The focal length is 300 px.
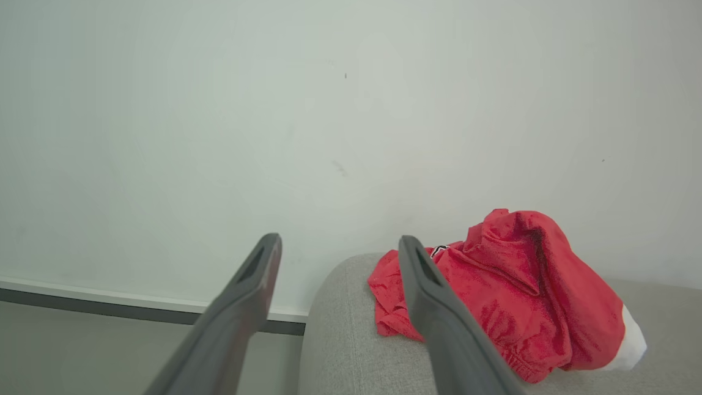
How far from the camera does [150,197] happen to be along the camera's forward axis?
1.866 ft

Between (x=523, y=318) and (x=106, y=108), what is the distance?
687mm

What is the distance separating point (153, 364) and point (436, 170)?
704 mm

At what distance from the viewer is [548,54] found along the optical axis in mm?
542

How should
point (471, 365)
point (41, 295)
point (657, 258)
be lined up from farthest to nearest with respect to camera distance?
1. point (657, 258)
2. point (41, 295)
3. point (471, 365)

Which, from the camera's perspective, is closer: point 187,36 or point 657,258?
point 187,36

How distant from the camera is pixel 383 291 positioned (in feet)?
1.22

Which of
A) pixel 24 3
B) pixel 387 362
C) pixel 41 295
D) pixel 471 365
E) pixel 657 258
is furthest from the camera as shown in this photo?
pixel 657 258

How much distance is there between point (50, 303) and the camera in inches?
24.48

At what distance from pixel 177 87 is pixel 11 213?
0.45 metres

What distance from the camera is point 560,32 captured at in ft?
1.74

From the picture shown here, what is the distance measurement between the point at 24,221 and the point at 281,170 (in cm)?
54.9

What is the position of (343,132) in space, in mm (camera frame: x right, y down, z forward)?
(-14, -119, 559)

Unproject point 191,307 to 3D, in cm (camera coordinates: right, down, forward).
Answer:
(-37.0, 25.5, 65.3)

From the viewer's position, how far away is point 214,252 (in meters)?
0.62

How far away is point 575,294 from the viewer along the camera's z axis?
0.791ft

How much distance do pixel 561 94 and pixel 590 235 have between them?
34.8cm

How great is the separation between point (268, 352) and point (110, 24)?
689 millimetres

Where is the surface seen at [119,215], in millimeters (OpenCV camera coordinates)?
(-468, 35, 575)

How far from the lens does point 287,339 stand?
2.289ft

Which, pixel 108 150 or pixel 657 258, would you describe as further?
pixel 657 258

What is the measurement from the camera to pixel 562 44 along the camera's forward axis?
537 mm
